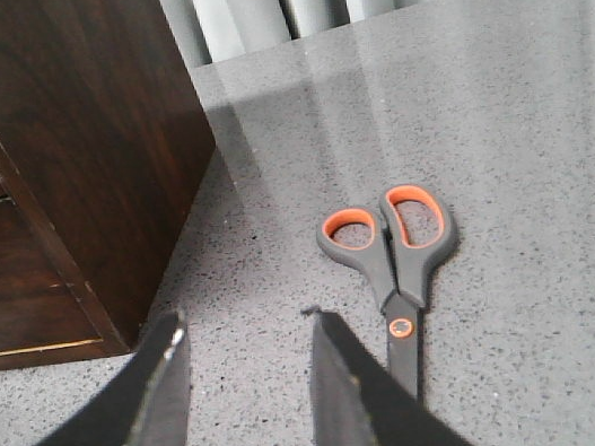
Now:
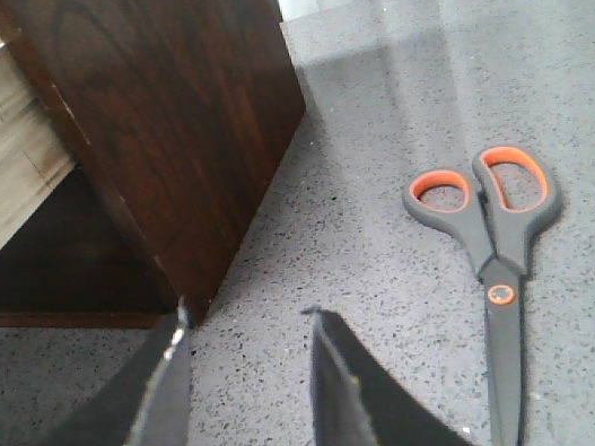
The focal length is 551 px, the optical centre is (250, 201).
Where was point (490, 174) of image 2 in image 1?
[394, 212]
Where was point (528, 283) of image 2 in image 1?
[427, 316]
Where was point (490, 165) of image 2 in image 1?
[395, 203]
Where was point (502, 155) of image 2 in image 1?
[406, 193]
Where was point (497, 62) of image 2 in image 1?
[404, 105]
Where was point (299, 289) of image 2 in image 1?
[218, 329]
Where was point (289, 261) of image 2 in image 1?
[210, 301]
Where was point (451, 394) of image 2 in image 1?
hidden
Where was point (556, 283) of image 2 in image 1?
[451, 315]
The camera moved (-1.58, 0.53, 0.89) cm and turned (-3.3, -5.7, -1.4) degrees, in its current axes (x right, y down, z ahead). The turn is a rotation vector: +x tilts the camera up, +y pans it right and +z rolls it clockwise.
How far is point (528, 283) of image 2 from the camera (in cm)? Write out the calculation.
In image 1: (427, 316)
Lens distortion: small
Corrected for the turn = (427, 316) rotated by (3.3, 5.7, 1.4) degrees = (485, 292)
Parallax in x = 485 - 528 = -43 px
Pixels from centre = 485 - 250 = 235 px
Depth = (focal length * move right - pixels from centre * move ahead) / parallax = (551 * (-1.58) - 235 * 0.89) / (-43) = (-870.58 - 209.15) / (-43) = -1079.73 / (-43) = 25.1 cm
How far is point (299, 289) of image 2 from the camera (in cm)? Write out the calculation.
In image 1: (218, 329)
Lens distortion: small
Corrected for the turn = (218, 329) rotated by (3.3, 5.7, 1.4) degrees = (270, 296)
Parallax in x = 270 - 299 = -29 px
Pixels from centre = 270 - 250 = 20 px
Depth = (focal length * move right - pixels from centre * move ahead) / parallax = (551 * (-1.58) - 20 * 0.89) / (-29) = (-870.58 - 17.8) / (-29) = -888.38 / (-29) = 30.6 cm
